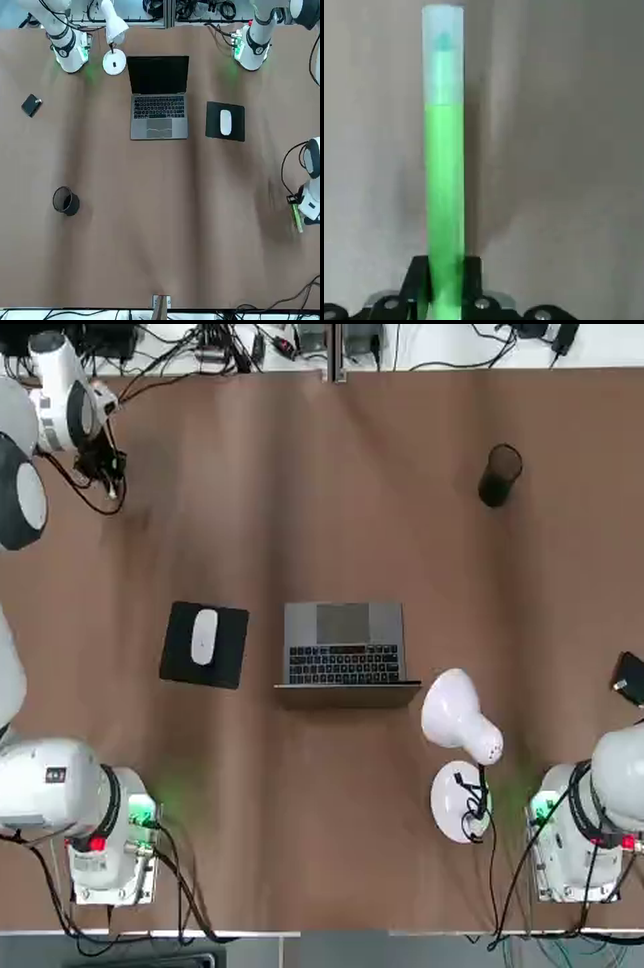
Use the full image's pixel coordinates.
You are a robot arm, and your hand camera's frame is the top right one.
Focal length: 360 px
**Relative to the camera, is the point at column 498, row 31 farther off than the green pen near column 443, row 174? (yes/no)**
Yes.

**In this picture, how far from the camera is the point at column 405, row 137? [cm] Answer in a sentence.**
The distance from the camera to the point at column 405, row 137 is 18.4 cm.

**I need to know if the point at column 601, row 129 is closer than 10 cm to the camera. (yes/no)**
No.

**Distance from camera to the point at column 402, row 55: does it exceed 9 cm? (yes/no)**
Yes.

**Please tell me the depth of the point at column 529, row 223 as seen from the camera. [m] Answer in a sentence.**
The z-distance from the camera to the point at column 529, row 223 is 0.187 m.

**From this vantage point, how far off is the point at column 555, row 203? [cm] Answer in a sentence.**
In this image, the depth of the point at column 555, row 203 is roughly 18.5 cm.

